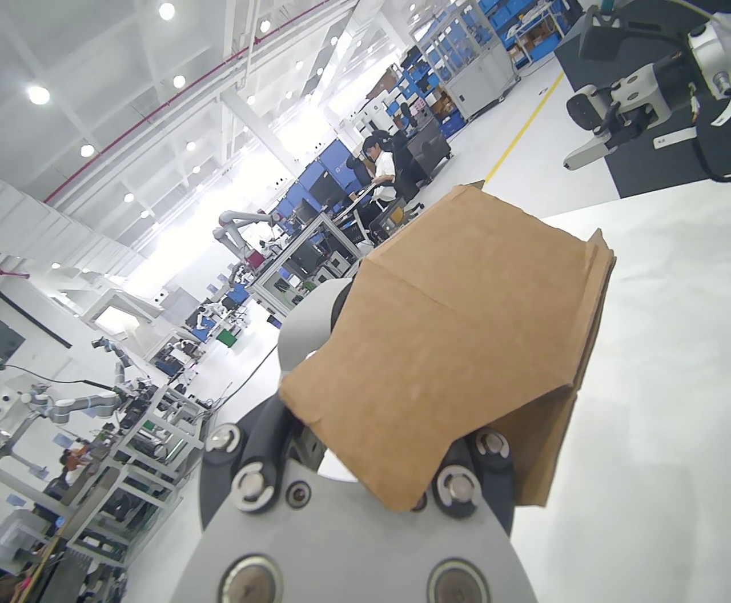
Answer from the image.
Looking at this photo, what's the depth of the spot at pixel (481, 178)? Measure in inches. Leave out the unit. 114.2
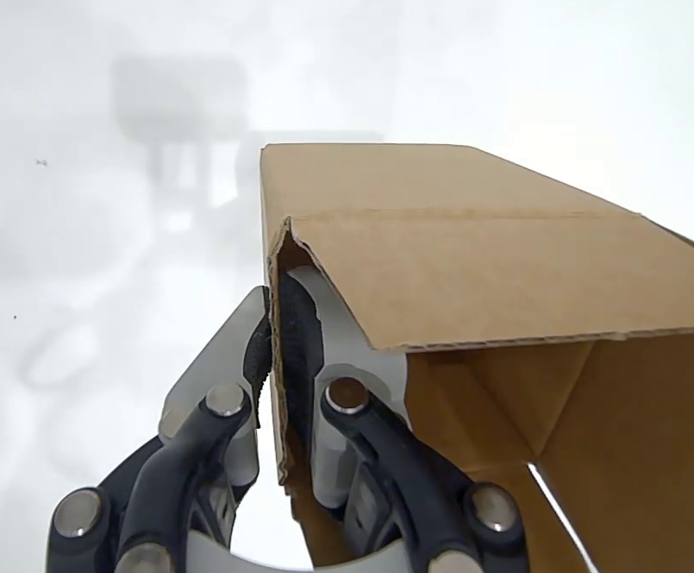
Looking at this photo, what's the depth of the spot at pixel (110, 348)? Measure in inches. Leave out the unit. 9.3
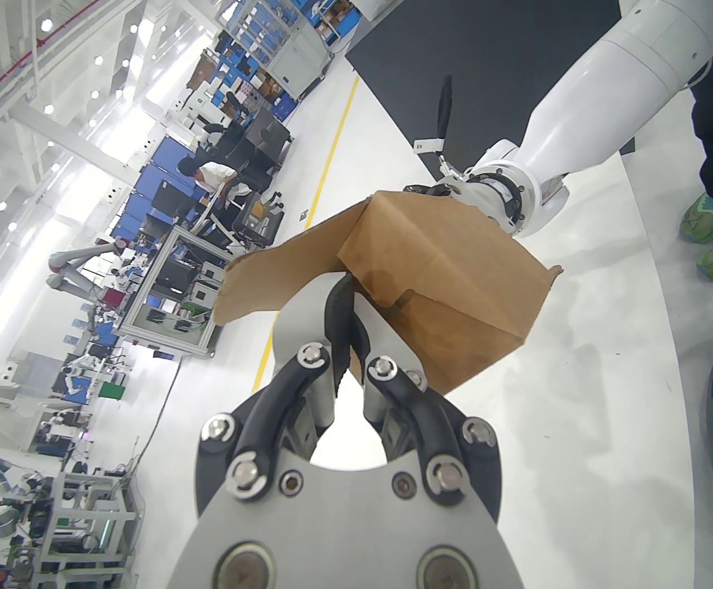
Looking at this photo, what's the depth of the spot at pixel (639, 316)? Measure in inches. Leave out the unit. 11.4
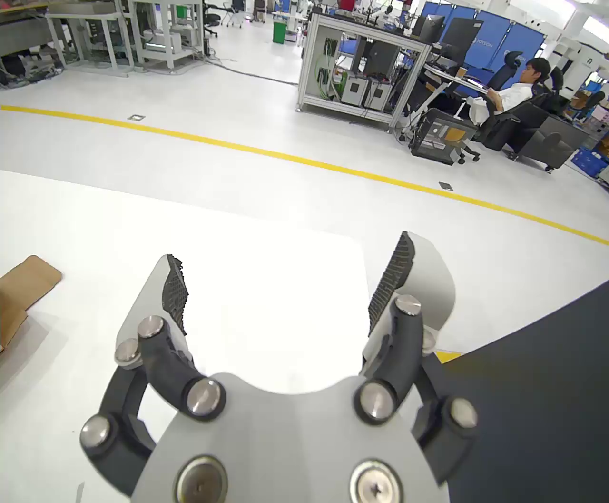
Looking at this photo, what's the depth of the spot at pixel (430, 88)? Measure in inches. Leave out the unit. 93.3
